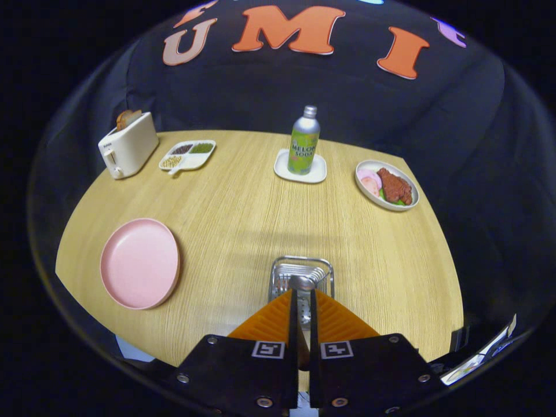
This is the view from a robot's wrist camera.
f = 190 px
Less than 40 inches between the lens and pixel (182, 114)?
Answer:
yes
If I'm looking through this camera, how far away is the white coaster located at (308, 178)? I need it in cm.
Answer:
47.4 centimeters.
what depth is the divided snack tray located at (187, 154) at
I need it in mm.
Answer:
It's about 512 millimeters away.
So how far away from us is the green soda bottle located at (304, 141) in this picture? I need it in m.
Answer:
Depth: 0.398 meters.
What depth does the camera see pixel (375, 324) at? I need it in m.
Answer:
Maybe 0.232 meters.
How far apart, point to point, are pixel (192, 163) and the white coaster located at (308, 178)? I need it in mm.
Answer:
326 millimeters
